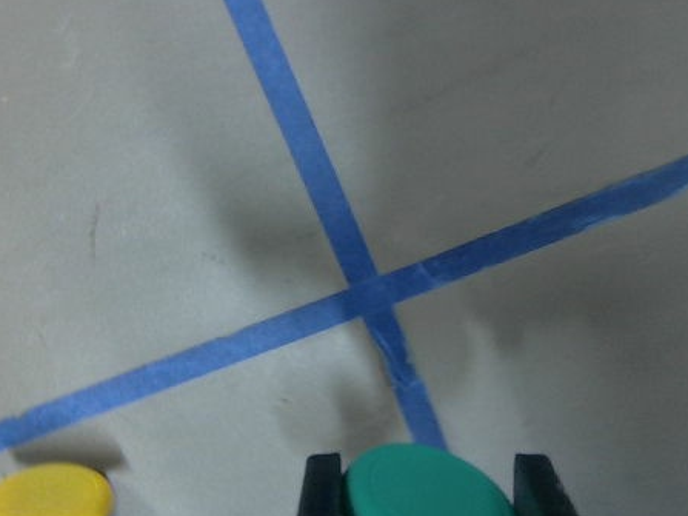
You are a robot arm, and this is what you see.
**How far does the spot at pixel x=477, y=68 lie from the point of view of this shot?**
Approximately 212 millimetres.

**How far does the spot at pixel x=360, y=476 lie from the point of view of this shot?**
Approximately 148 millimetres.

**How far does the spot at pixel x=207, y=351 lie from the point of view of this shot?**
Approximately 232 millimetres.

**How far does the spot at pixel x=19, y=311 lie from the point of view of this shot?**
Approximately 235 millimetres.

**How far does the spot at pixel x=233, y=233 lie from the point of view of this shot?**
Approximately 226 millimetres.

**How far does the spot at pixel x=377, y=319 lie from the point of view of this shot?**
Approximately 226 millimetres.

